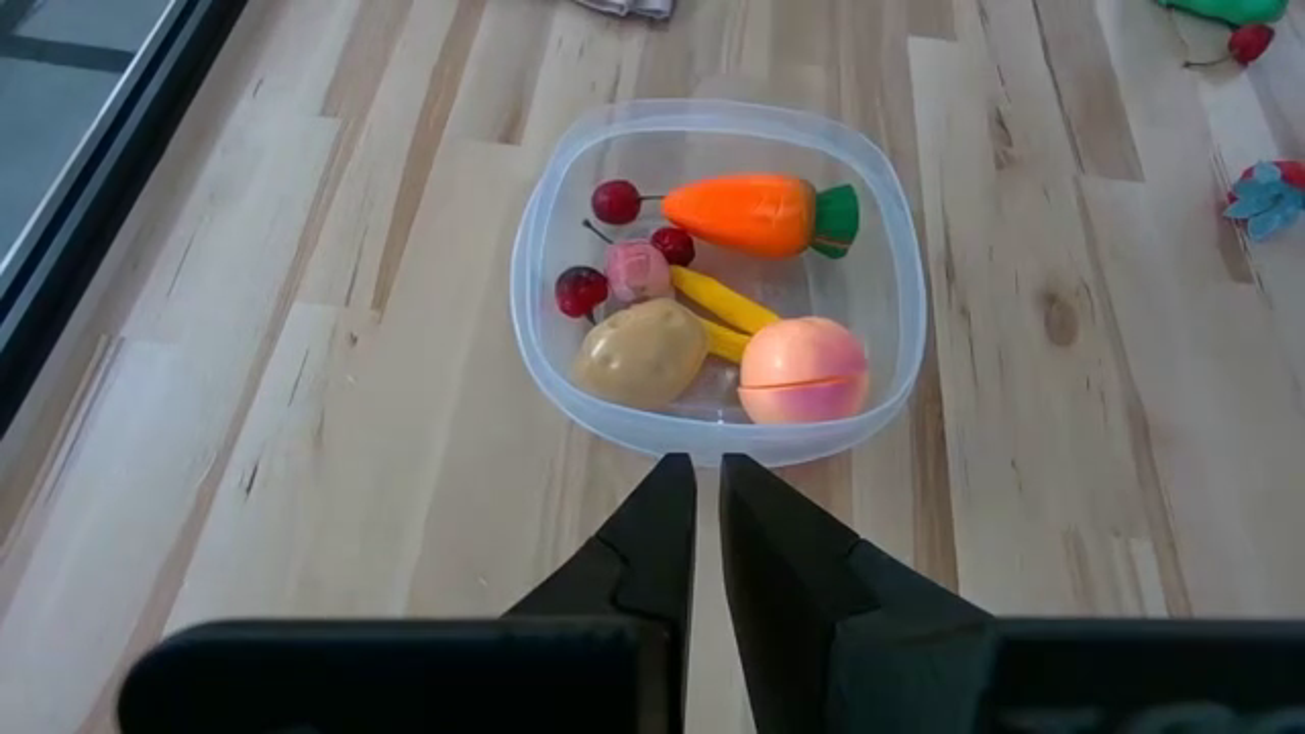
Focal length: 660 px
how far is the tupperware located at [659, 143] from the carrot located at [759, 213] in real life
10.2 cm
Any idea how wide the tan potato is?
4.6 cm
How broad is the carrot located at [759, 213]?
3.8 cm
the tupperware how wide
20.9 cm
How long is the carrot located at [759, 213], as best you can tell?
8.8 cm
